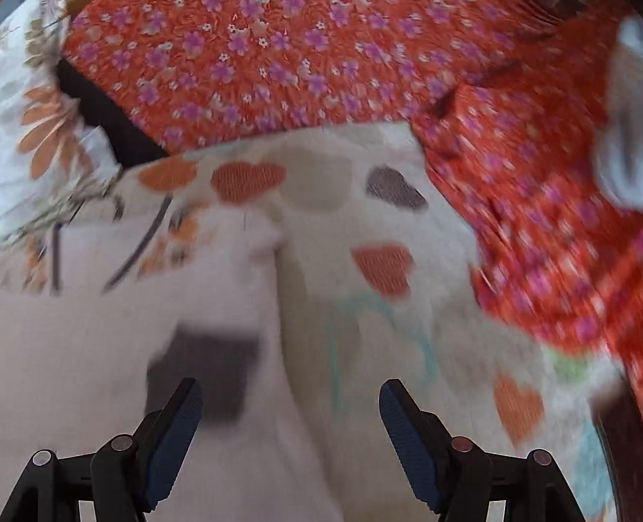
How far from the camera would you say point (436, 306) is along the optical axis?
9.52 inches

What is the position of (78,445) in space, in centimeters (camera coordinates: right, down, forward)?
(-16.9, 12.3, 12.8)

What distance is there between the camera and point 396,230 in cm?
29.4

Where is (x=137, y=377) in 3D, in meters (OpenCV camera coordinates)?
(-0.126, 0.077, 0.167)

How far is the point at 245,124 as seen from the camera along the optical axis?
16.48 inches

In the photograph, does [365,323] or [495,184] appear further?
[495,184]

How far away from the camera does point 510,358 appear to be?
0.211 meters

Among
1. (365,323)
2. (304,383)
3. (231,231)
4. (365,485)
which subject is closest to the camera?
(365,485)

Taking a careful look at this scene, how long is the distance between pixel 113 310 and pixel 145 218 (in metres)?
0.122

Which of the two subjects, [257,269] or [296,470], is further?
[257,269]

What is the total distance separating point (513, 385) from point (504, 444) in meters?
0.050

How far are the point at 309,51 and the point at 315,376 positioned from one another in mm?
405

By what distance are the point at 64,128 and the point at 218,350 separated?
387mm

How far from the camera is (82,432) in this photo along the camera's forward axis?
5.32 inches

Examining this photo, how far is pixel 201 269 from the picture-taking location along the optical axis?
24.0cm

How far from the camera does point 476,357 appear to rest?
0.213m

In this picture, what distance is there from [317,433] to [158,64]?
469mm

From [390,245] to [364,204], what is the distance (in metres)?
0.056

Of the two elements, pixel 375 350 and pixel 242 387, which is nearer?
pixel 242 387

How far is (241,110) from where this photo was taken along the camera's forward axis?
0.398 metres

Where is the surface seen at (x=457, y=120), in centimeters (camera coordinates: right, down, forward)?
(18.3, -19.1, 34.2)

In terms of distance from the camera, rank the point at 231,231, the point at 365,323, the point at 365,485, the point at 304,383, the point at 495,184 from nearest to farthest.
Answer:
the point at 365,485
the point at 304,383
the point at 365,323
the point at 231,231
the point at 495,184

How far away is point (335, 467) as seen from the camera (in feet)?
0.523
